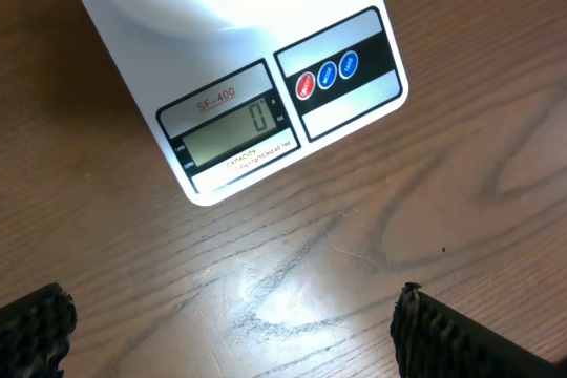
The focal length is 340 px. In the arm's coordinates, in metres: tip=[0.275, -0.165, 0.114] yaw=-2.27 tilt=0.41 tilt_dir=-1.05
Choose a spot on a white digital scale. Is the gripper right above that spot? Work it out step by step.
White digital scale: at (259, 77)
Spot straight below the gripper: (207, 229)
Offset right in the image ~ 0.026 m
Offset up in the image ~ 0.090 m
Image right, in the arm's axes = (cos(yaw), sin(yaw)) = (cos(-2.27), sin(-2.27)) = (-0.644, -0.765)
Image up, in the arm's axes = (-sin(yaw), cos(yaw)) = (0.765, -0.644)
Move = offset right * image right + offset up * image up = 0.026 * (-0.644, -0.765) + 0.090 * (0.765, -0.644) = (0.052, -0.078) m
New position = tip + move = (0.275, -0.165) + (0.052, -0.078) = (0.327, -0.243) m
Length of the move = sqrt(0.052**2 + (-0.078)**2) = 0.094 m
Lined up (within 0.02 m)? 0.094 >= 0.02, so no
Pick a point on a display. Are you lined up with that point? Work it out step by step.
Display: at (248, 124)
Spot straight below the gripper: (207, 229)
Offset right in the image ~ 0.022 m
Offset up in the image ~ 0.064 m
Image right, in the arm's axes = (cos(yaw), sin(yaw)) = (cos(-2.27), sin(-2.27)) = (-0.644, -0.765)
Image up, in the arm's axes = (-sin(yaw), cos(yaw)) = (0.765, -0.644)
Move = offset right * image right + offset up * image up = 0.022 * (-0.644, -0.765) + 0.064 * (0.765, -0.644) = (0.035, -0.058) m
New position = tip + move = (0.275, -0.165) + (0.035, -0.058) = (0.310, -0.223) m
Length of the move = sqrt(0.035**2 + (-0.058)**2) = 0.068 m
Lined up (within 0.02 m)? 0.068 >= 0.02, so no
